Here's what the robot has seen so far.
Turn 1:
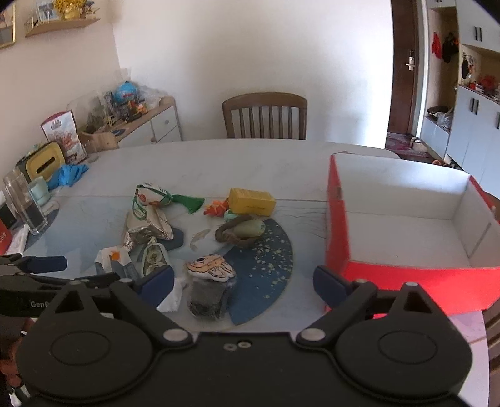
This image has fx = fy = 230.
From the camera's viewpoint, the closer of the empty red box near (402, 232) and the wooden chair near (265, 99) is the empty red box.
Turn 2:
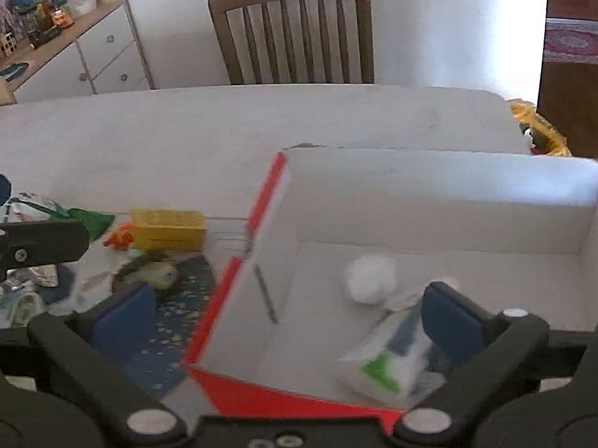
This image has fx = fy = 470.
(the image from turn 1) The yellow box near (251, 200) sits 36.5 centimetres from the camera.
